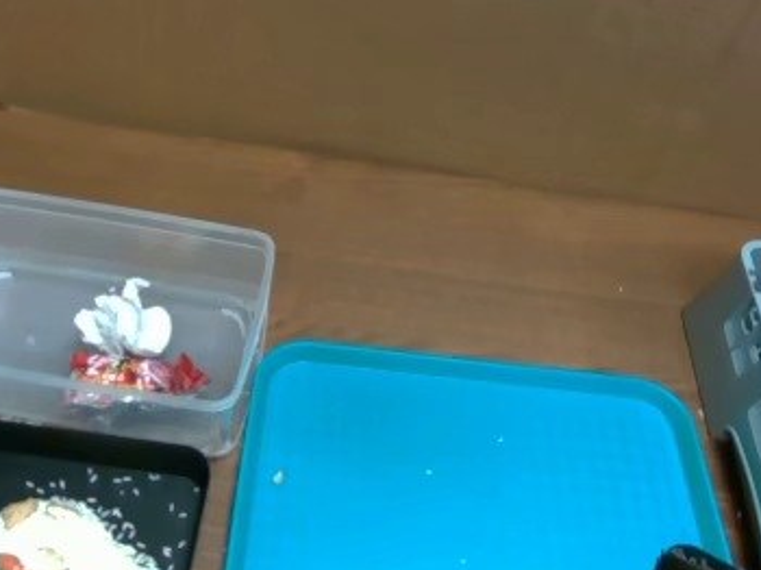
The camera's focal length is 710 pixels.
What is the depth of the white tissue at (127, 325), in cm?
62.8
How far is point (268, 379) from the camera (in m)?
0.652
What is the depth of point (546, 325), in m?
0.729
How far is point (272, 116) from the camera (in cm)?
82.4
